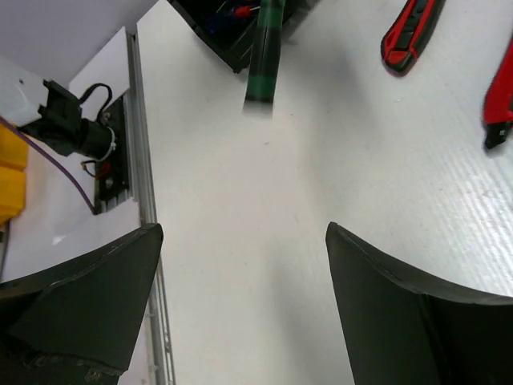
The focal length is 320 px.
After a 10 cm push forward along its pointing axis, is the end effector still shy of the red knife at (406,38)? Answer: Yes.
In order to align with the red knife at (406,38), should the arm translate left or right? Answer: right
